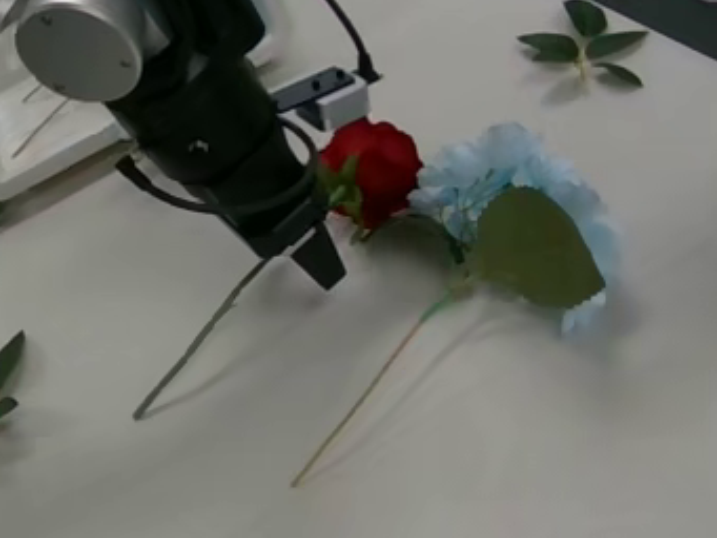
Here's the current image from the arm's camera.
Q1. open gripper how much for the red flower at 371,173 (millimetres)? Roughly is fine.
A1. 74

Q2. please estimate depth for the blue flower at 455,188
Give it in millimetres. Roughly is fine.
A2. 599

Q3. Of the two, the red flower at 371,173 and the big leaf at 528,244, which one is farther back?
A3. red flower

